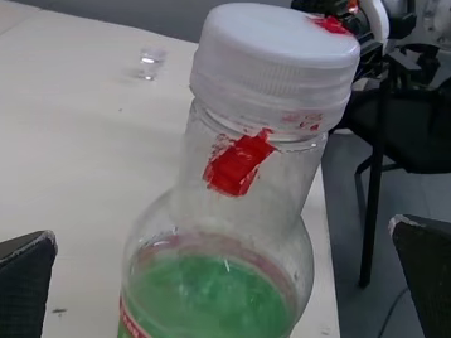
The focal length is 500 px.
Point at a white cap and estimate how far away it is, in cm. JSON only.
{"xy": [272, 67], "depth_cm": 11.3}
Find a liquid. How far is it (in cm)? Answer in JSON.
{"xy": [211, 308], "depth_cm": 15.0}
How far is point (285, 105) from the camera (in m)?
0.116
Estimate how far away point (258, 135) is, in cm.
12.1
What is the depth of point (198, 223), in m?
0.151
